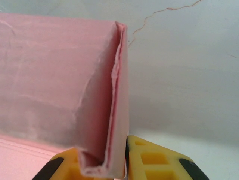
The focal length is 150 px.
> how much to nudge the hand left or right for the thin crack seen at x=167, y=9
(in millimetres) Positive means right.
+51
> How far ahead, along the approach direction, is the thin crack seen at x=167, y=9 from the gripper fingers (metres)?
0.113
